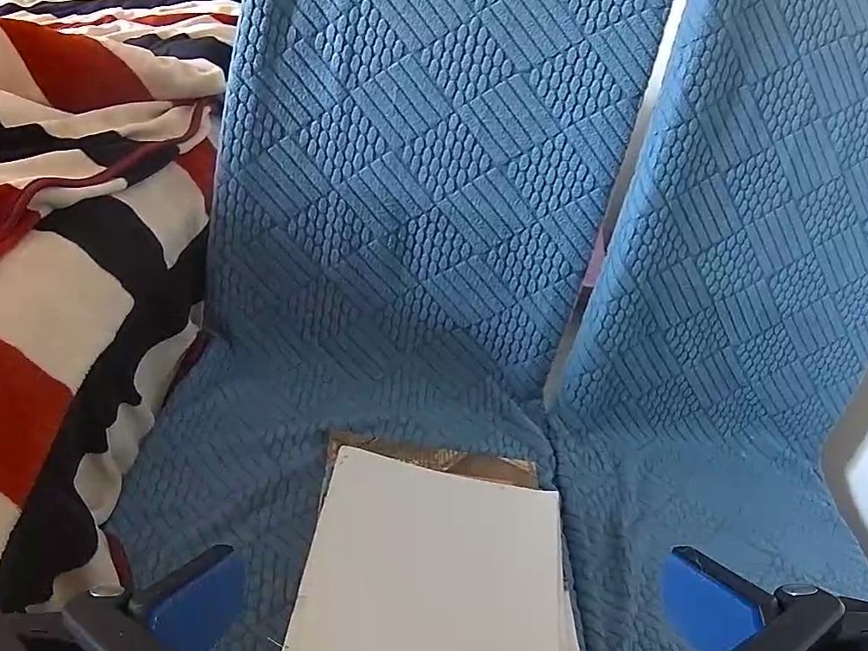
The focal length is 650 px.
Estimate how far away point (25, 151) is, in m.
0.448
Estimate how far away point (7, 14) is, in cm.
84.0
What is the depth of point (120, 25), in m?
0.726
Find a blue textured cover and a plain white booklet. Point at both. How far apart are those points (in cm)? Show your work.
Blue textured cover: at (813, 116), depth ≈ 48.5 cm
Plain white booklet: at (427, 592), depth ≈ 41.7 cm
Difference in the image plane ≈ 51.8 cm
Depth difference = 48.5 - 41.7 = 6.8 cm
Total distance = √(difference in the image plane² + depth difference²) = √(51.8² + 6.8²) = 52.2 cm
